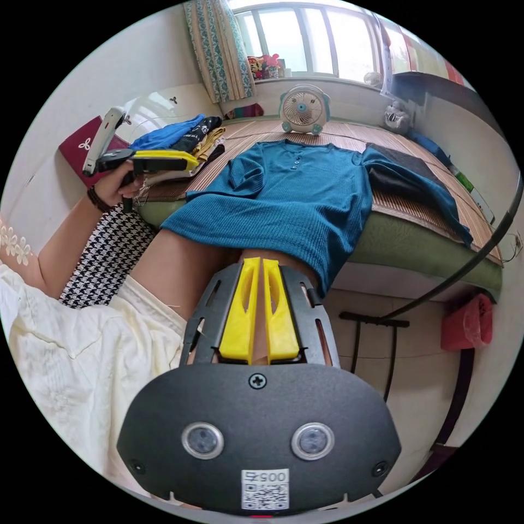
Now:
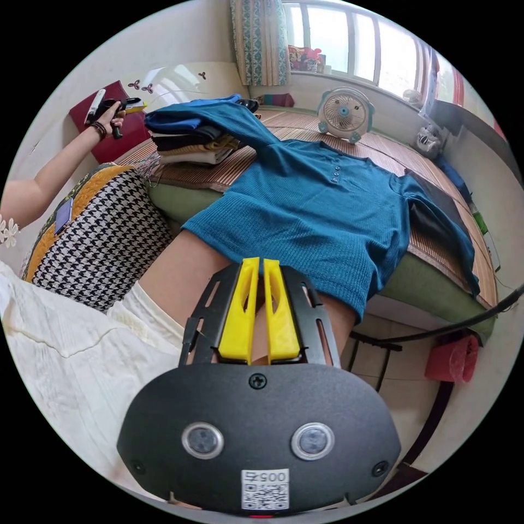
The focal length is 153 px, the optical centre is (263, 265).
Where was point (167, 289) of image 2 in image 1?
[151, 271]
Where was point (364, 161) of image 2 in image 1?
[326, 147]
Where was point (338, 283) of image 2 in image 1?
[284, 237]
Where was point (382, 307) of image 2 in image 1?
[376, 283]
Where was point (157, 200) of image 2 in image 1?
[147, 216]
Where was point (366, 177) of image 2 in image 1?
[327, 159]
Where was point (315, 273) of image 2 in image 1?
[262, 233]
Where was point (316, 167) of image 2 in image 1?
[278, 161]
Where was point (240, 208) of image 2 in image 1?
[203, 201]
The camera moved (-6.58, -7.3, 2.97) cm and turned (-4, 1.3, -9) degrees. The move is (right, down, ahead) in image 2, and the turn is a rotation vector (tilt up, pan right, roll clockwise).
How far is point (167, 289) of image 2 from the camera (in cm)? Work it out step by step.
Same point in image 1: (151, 271)
Lens distortion: too large to triangulate
Depth by eye ≈ 20.1 cm
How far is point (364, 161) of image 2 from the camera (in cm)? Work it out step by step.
Same point in image 1: (326, 147)
Lens distortion: too large to triangulate
Depth by eye ≈ 42.8 cm
